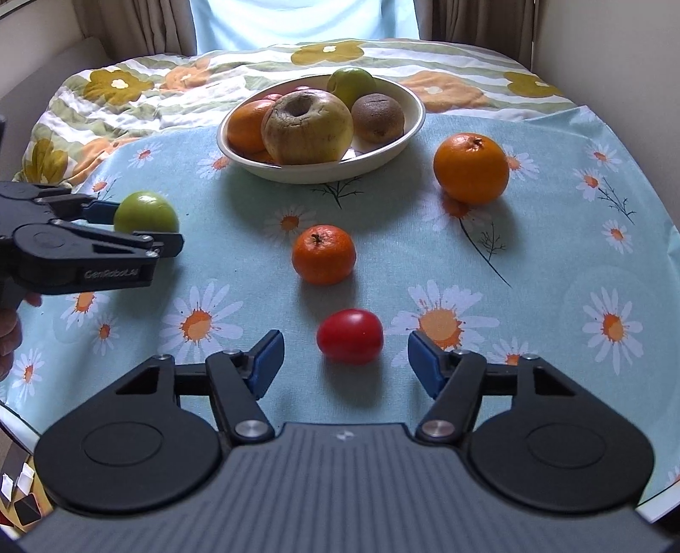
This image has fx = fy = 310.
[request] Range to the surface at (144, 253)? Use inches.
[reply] That's 6 inches.
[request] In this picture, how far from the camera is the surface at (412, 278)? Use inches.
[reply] Estimated at 8 inches.
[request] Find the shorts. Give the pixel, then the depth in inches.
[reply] I can't tell, because I don't see any shorts.
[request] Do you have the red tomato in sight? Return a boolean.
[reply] True
